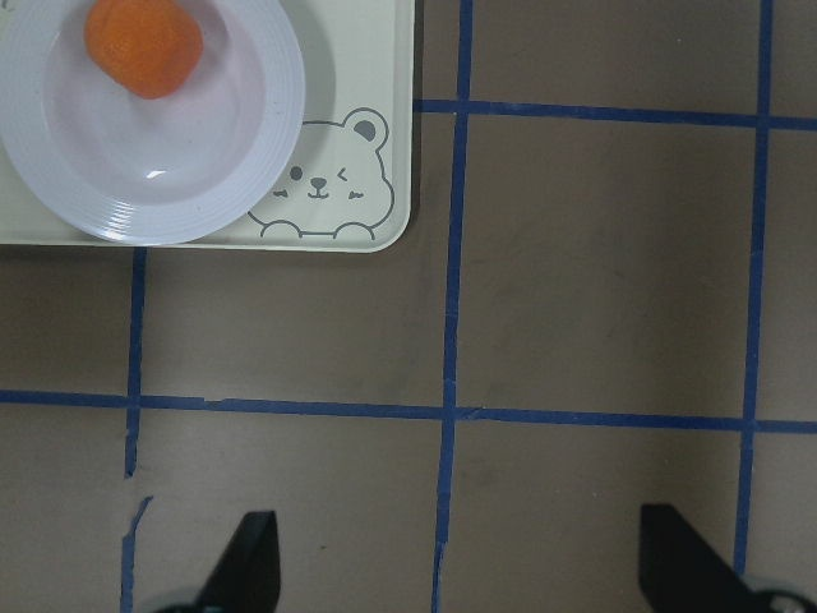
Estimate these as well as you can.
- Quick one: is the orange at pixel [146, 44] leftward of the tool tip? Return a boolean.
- true
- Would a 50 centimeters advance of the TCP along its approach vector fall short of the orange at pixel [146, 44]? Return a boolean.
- false
